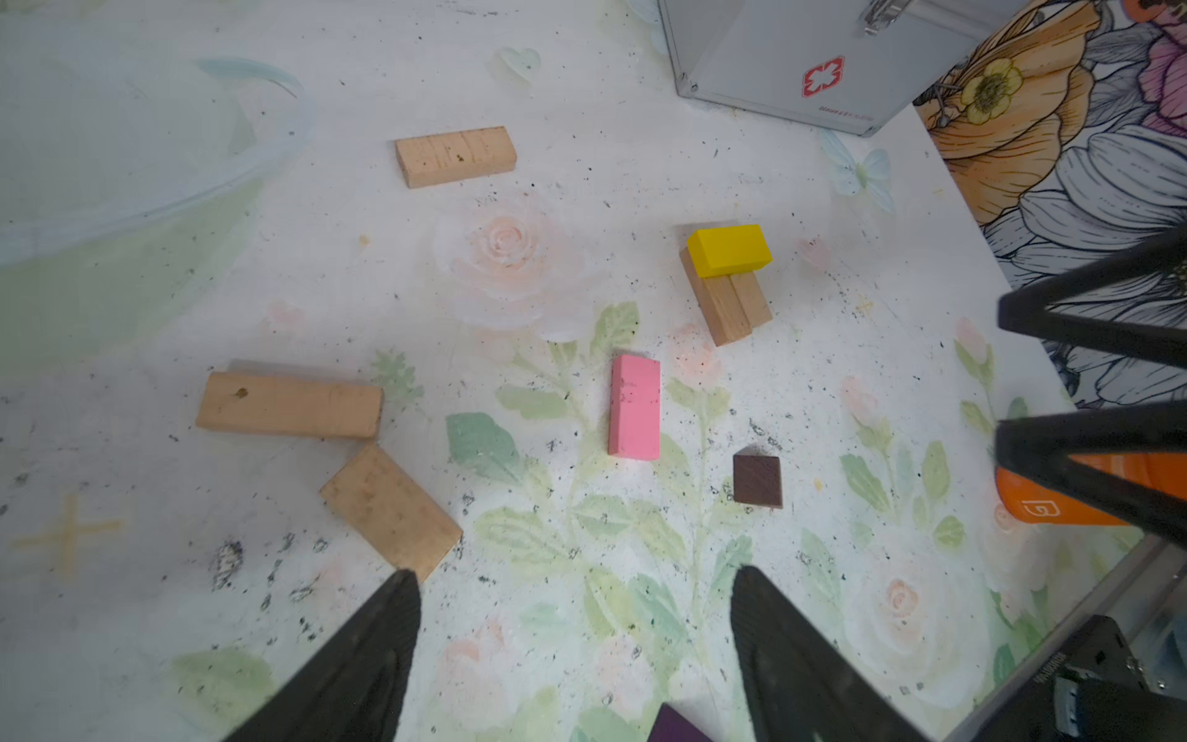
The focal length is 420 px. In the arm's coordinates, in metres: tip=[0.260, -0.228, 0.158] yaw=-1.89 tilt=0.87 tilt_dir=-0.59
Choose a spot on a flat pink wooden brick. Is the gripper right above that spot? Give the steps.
Flat pink wooden brick: pixel (635, 406)
Spot straight below the gripper: (490, 556)
Error right in the image ≈ 0.082 m
Error up in the image ≈ 0.080 m
Image right, in the arm's axes = (cos(yaw), sin(yaw)) = (cos(-1.89), sin(-1.89)) = (-0.314, -0.949)
Image up, in the arm's axes = (-sin(yaw), cos(yaw)) = (0.949, -0.314)
Move = error right * image right + error up * image up = 0.082 * (-0.314, -0.949) + 0.080 * (0.949, -0.314) = (0.050, -0.103) m
Goal = tip + move = (0.260, -0.228) + (0.050, -0.103) = (0.310, -0.331) m
Distance to move = sqrt(0.050^2 + (-0.103)^2) = 0.114 m
Lined up (within 0.02 m)? 0.114 >= 0.02, so no
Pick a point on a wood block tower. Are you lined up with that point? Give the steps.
Wood block tower: pixel (726, 303)
Spot straight below the gripper: (490, 556)
Error right in the image ≈ 0.160 m
Error up in the image ≈ 0.159 m
Image right, in the arm's axes = (cos(yaw), sin(yaw)) = (cos(-1.89), sin(-1.89)) = (-0.314, -0.949)
Image up, in the arm's axes = (-sin(yaw), cos(yaw)) = (0.949, -0.314)
Move = error right * image right + error up * image up = 0.160 * (-0.314, -0.949) + 0.159 * (0.949, -0.314) = (0.101, -0.202) m
Goal = tip + move = (0.260, -0.228) + (0.101, -0.202) = (0.361, -0.430) m
Distance to move = sqrt(0.101^2 + (-0.202)^2) = 0.226 m
Lined up (within 0.02 m)? 0.226 >= 0.02, so no
